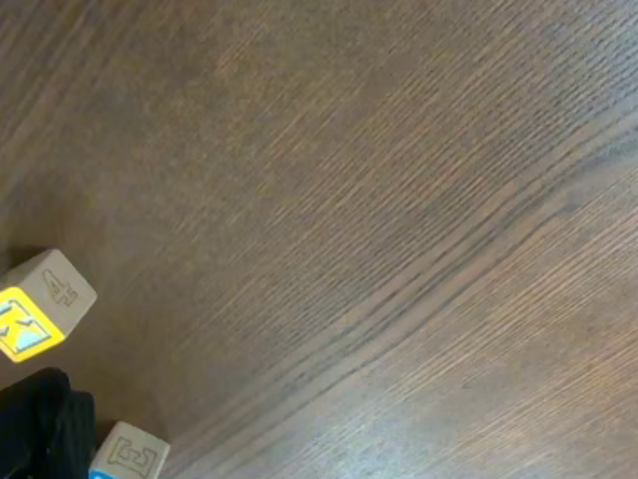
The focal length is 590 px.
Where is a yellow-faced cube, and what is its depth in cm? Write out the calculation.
Location: (28, 317)
Edges: (6, 275), (64, 337)
Span in the image = sqrt((64 - 6)**2 + (337 - 275)**2) = 85 px
True span ~ 3.5 cm
Depth = focal length * true span / span in the image = 590 * 3.5 / 85 = 24.3 cm
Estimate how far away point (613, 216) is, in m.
0.24
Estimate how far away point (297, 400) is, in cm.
28.9
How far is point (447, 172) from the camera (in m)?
0.23
